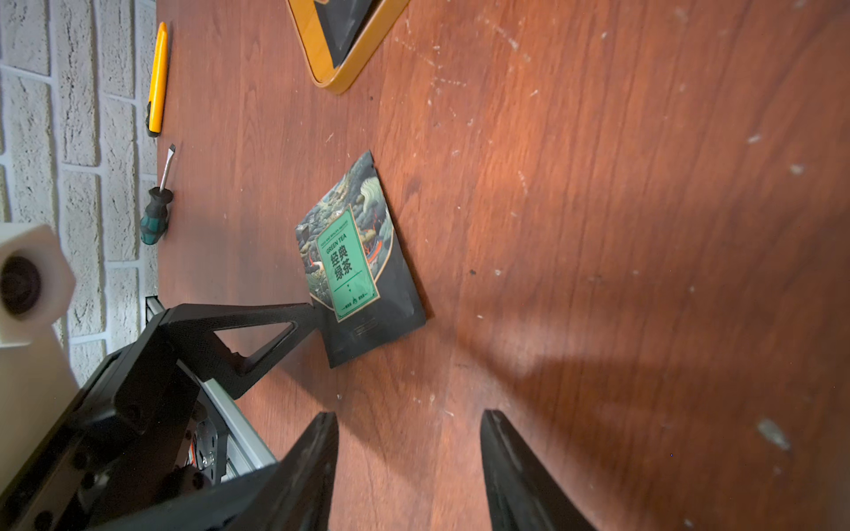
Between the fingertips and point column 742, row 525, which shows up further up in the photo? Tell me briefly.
The fingertips are further up in the photo.
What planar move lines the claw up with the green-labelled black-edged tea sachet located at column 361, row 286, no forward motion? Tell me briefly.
Slide 1.1 inches to the left and 0.2 inches up.
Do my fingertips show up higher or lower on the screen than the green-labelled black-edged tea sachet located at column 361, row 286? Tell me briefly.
The fingertips are lower in the picture.
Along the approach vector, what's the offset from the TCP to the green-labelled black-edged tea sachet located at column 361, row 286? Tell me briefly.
Still 2.9 inches.
